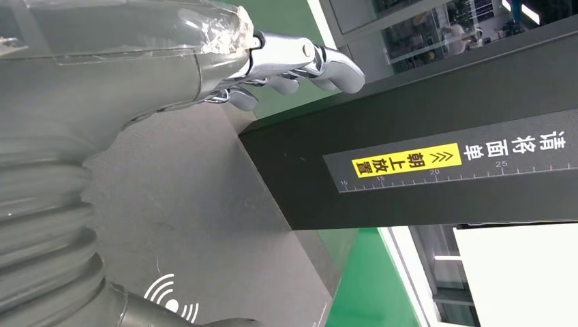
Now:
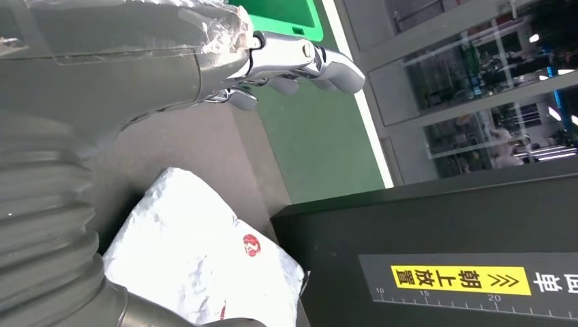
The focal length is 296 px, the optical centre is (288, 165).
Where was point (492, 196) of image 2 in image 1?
[433, 84]
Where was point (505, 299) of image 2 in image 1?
[442, 171]
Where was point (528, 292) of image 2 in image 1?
[459, 162]
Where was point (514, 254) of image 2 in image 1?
[450, 133]
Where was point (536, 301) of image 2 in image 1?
[465, 168]
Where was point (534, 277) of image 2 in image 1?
[464, 149]
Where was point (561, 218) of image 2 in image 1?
[486, 96]
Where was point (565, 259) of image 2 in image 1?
[487, 130]
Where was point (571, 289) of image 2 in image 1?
[490, 154]
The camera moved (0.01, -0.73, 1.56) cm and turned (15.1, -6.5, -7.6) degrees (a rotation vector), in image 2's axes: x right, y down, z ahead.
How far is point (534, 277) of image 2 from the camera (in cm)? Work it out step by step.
Same point in image 1: (464, 149)
Lens distortion: small
Corrected for the turn = (464, 149) rotated by (-15.1, 6.5, 7.6) degrees = (515, 259)
Disparity in x = 515 - 534 = -19 px
Pixels from centre = 515 - 288 = 227 px
Depth = (focal length × move right - pixels from centre × move ahead) / disparity = (296 × 0.01 - 227 × 1.56) / (-19) = (2.96 - 354.12) / (-19) = -351.16 / (-19) = 18.5 cm
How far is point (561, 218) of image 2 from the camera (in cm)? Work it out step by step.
Same point in image 1: (486, 96)
Lens distortion: small
Corrected for the turn = (486, 96) rotated by (-15.1, 6.5, 7.6) degrees = (538, 203)
Disparity in x = 538 - 561 = -23 px
Pixels from centre = 538 - 288 = 250 px
Depth = (focal length × move right - pixels from centre × move ahead) / disparity = (296 × 0.01 - 250 × 1.56) / (-23) = (2.96 - 390) / (-23) = -387.04 / (-23) = 16.8 cm
